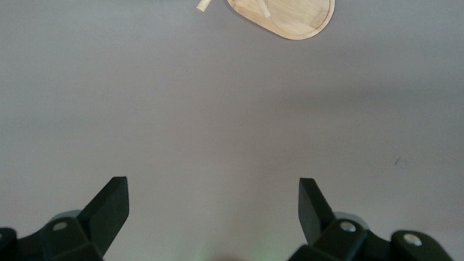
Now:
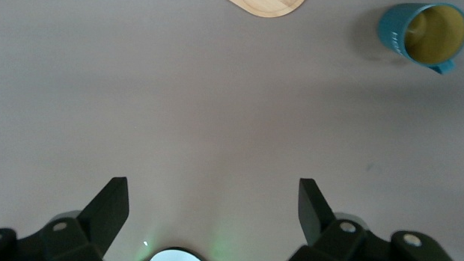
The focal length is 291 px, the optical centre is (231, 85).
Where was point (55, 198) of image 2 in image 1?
hidden
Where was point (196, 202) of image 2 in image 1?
[243, 215]
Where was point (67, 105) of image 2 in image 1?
[118, 135]
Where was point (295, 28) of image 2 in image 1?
[322, 47]
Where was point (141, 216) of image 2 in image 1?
[189, 236]
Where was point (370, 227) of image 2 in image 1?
[404, 218]
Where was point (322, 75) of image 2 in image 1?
[347, 85]
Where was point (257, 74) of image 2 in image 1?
[292, 89]
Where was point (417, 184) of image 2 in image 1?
[440, 172]
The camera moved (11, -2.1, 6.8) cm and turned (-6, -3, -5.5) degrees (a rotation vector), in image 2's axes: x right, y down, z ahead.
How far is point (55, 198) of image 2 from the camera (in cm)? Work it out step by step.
Match in image 1: hidden, so can't triangulate
Depth by eye ≈ 66.0 cm
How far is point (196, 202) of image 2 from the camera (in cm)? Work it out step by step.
Match in image 1: (243, 215)
Lens distortion: small
Corrected for the turn = (243, 215) rotated by (6, 3, 5.5) degrees = (247, 181)
Disparity in x = 247 - 196 = 51 px
Pixels from centre = 247 - 231 = 16 px
Depth = (focal length * move right - pixels from centre * move ahead) / disparity = (291 * 11 - 16 * 6.8) / 51 = (3201 - 108.8) / 51 = 3092.2 / 51 = 60.6 cm
